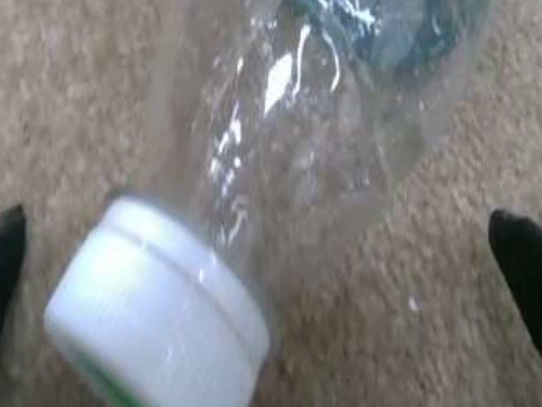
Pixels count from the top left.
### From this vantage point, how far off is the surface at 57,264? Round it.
Approx. 12 cm.

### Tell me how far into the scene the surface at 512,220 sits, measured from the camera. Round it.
Approx. 12 cm.

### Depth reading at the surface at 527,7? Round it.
Approx. 18 cm.

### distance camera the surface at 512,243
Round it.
Approx. 12 cm.

